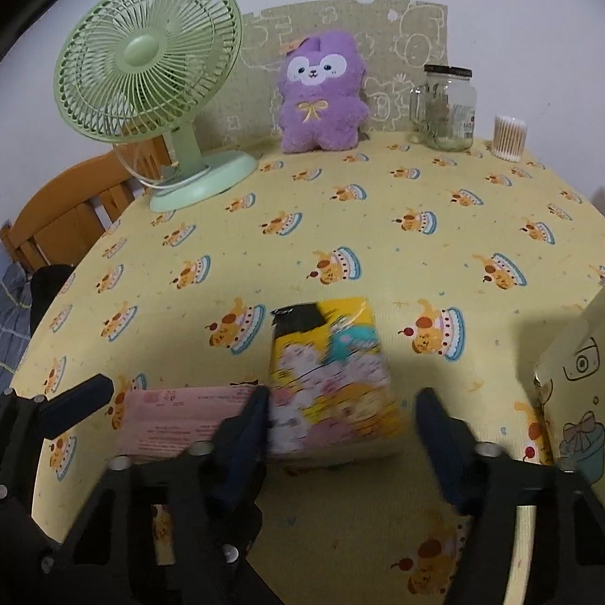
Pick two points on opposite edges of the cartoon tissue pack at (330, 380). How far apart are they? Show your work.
Physical size ≈ 4.7 cm
Endpoints: (270, 387), (389, 375)
Size in pixels = sqrt((389 - 270)^2 + (387 - 375)^2) = 120 px
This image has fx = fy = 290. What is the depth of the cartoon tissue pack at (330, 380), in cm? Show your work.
Depth = focal length * physical size / size in pixels = 290 * 4.7 / 120 = 11.4 cm
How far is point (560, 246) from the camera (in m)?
0.20
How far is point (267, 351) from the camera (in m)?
0.15
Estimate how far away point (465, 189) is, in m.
0.27
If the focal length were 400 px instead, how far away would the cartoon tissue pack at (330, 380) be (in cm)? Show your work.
Depth = focal length * physical size / size in pixels = 400 * 4.7 / 120 = 15.7 cm
